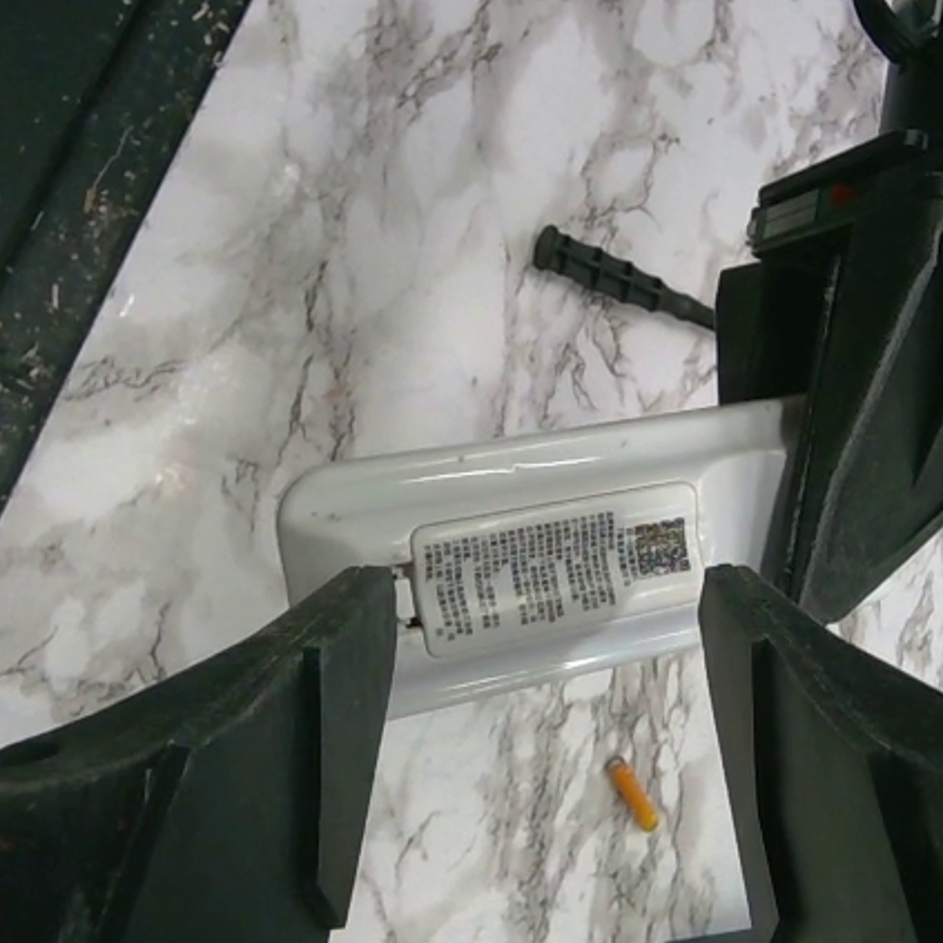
**Distance the end effector must still advance to draw even with the white rectangular remote control seen at [536, 567]? In mm, please. Roughly is fine.**
9 millimeters

**sideways offset the white rectangular remote control seen at [536, 567] vs gripper
In mm, please. Roughly is fine.**
3 millimeters left

